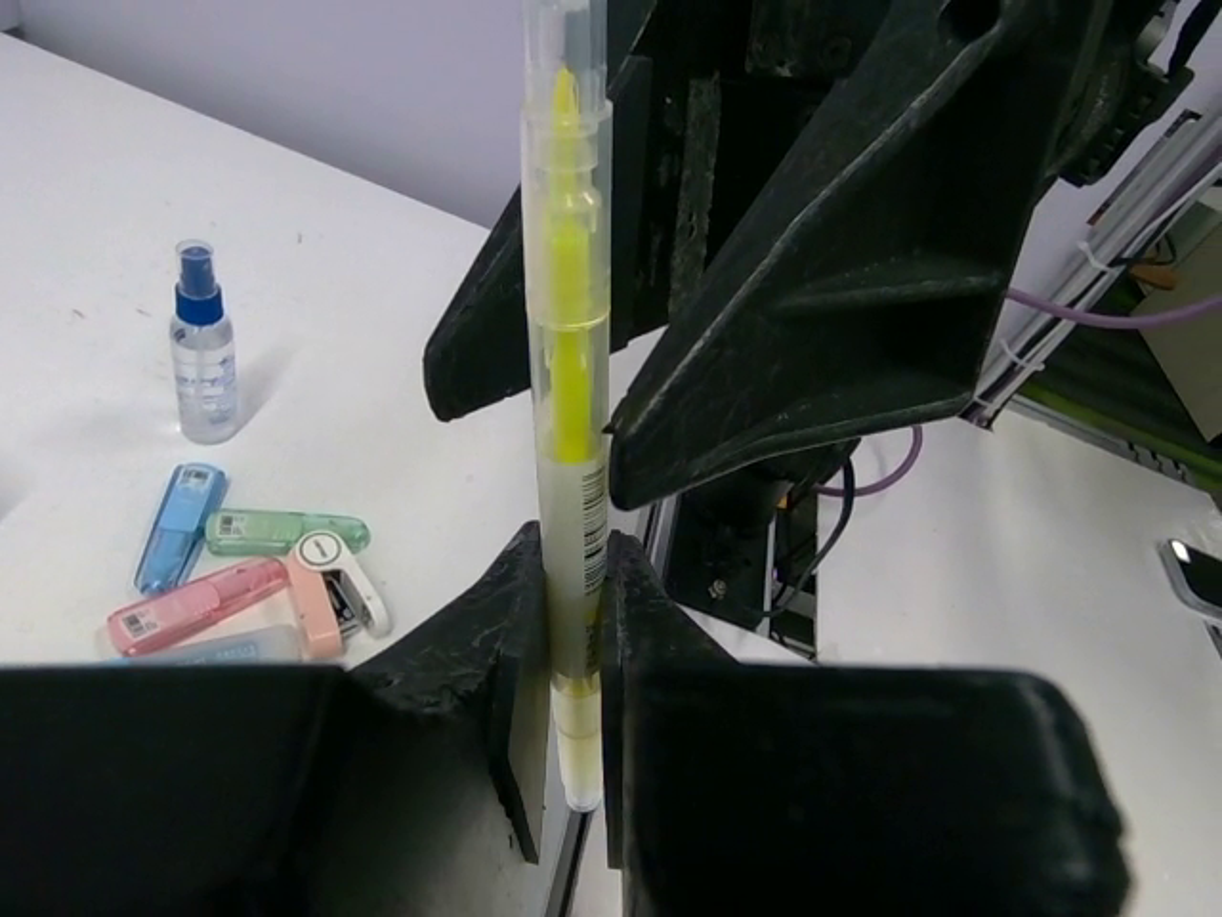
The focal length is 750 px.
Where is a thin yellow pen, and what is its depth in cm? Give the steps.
Pixel: (566, 384)
Endpoints: (533, 407), (608, 407)
Span in the image = 608 - 533 = 75 px
Actual span ~ 1.0 cm
Depth = focal length * actual span / span in the image = 750 * 1.0 / 75 = 10.0 cm
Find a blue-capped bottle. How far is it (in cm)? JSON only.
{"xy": [201, 344], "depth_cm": 40.1}
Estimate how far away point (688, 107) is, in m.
0.144
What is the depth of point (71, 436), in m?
0.429
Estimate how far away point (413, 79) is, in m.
0.664
